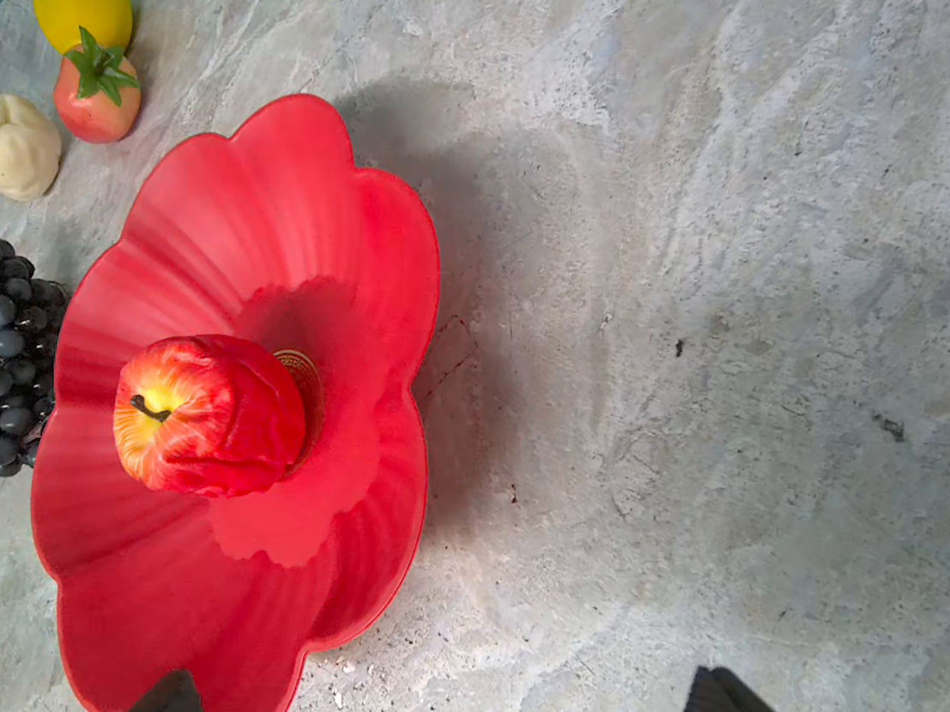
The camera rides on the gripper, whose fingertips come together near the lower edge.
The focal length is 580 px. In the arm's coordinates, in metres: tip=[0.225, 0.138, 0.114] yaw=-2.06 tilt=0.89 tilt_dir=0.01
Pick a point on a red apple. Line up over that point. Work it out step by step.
Red apple: at (208, 405)
Where the gripper would land: (613, 631)
Offset right in the image ≈ -0.133 m
Offset up in the image ≈ 0.073 m
Image right, in the arm's axes = (cos(yaw), sin(yaw)) = (cos(-2.06), sin(-2.06)) = (-0.470, -0.883)
Image up, in the arm's axes = (-sin(yaw), cos(yaw)) = (0.883, -0.470)
Move = offset right · image right + offset up · image up = -0.133 · (-0.470, -0.883) + 0.073 · (0.883, -0.470) = (0.127, 0.083) m
New position = tip + move = (0.225, 0.138) + (0.127, 0.083) = (0.352, 0.221) m
Distance to move = √(0.127² + 0.083²) = 0.152 m
Already lined up (within 0.02 m)? 0.152 ≥ 0.02, so no
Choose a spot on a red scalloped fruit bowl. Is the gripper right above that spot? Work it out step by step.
Red scalloped fruit bowl: at (277, 244)
Where the gripper would land: (613, 631)
Offset right in the image ≈ -0.152 m
Offset up in the image ≈ 0.164 m
Image right, in the arm's axes = (cos(yaw), sin(yaw)) = (cos(-2.06), sin(-2.06)) = (-0.470, -0.883)
Image up, in the arm's axes = (-sin(yaw), cos(yaw)) = (0.883, -0.470)
Move = offset right · image right + offset up · image up = -0.152 · (-0.470, -0.883) + 0.164 · (0.883, -0.470) = (0.216, 0.057) m
New position = tip + move = (0.225, 0.138) + (0.216, 0.057) = (0.441, 0.195) m
Distance to move = √(0.216² + 0.057²) = 0.223 m
Lined up (within 0.02 m)? 0.223 ≥ 0.02, so no
